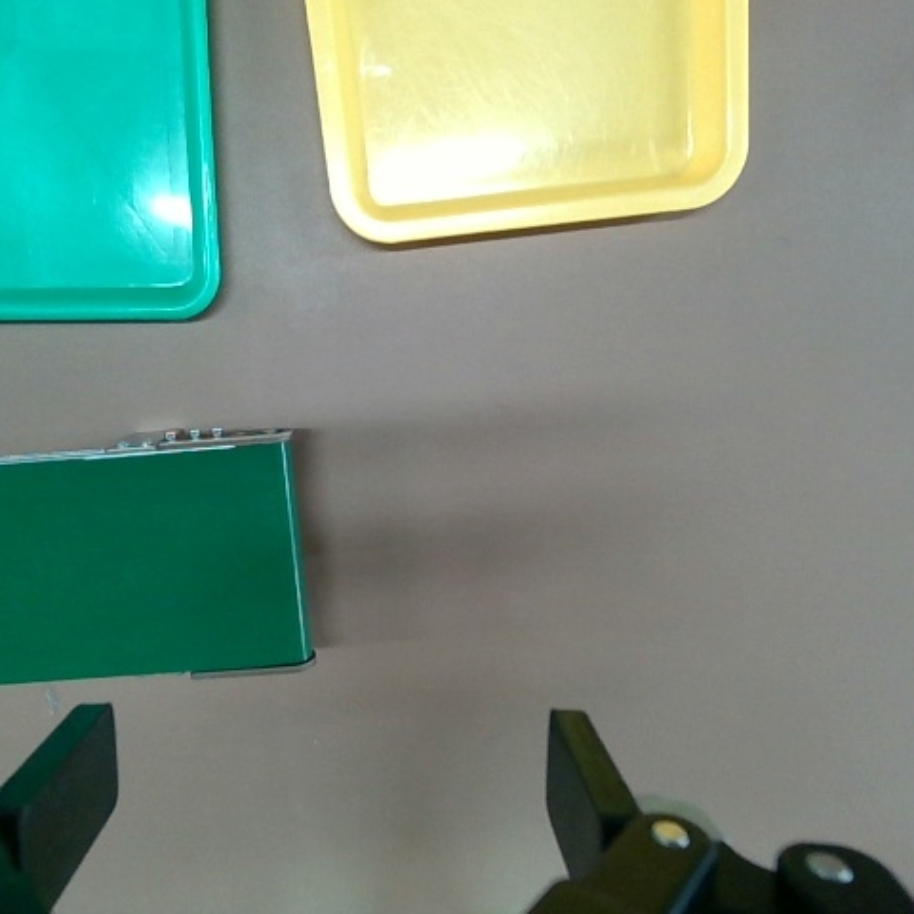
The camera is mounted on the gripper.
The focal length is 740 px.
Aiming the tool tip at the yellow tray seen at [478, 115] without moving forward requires 7.4 centimeters to the right and 24.6 centimeters up.
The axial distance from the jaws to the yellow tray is 34.5 centimeters.
